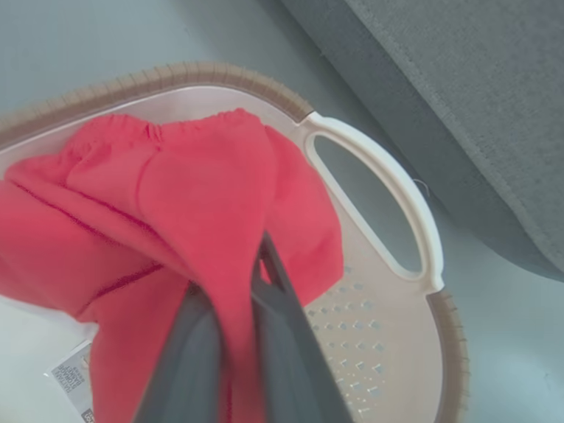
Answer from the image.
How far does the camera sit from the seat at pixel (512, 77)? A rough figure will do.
22 cm.
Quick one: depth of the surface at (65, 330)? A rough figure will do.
25 cm.
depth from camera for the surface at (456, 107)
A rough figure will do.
26 cm.
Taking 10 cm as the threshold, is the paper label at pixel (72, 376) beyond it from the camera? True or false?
True.
